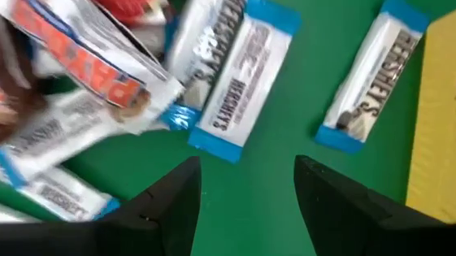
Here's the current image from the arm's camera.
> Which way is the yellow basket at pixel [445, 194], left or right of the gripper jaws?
right
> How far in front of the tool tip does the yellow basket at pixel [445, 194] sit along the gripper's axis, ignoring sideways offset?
1 inch
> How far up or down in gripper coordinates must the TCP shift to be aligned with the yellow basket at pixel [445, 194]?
down by 1.1 inches
